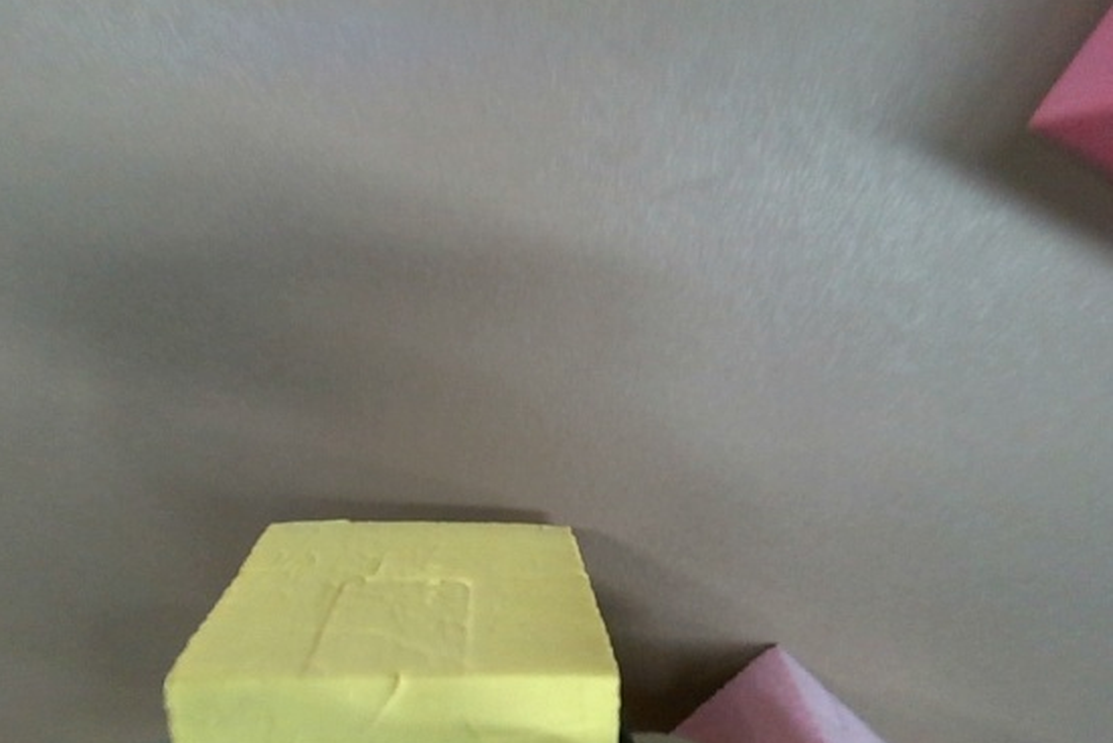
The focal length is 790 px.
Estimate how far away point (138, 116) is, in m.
0.16
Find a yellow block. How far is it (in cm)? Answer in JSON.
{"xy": [391, 701], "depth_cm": 10.8}
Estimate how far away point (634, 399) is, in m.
0.16
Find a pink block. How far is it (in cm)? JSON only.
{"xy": [774, 719], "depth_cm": 14.1}
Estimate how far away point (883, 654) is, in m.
0.17
